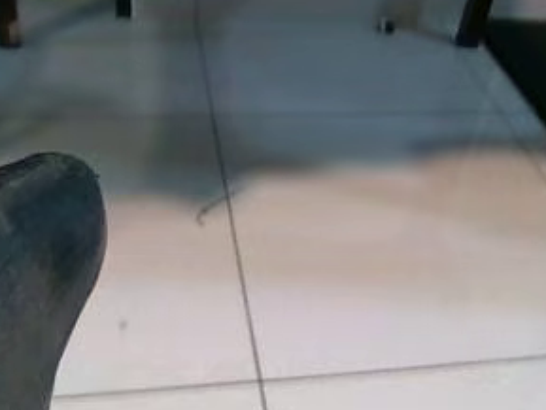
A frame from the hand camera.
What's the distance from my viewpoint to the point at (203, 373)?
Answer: about 90.5 cm
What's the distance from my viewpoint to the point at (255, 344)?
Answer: about 94.3 cm
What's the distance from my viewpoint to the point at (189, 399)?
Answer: about 87.9 cm
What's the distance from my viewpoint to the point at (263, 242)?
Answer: about 107.6 cm
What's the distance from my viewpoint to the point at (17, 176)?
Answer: about 8.5 cm
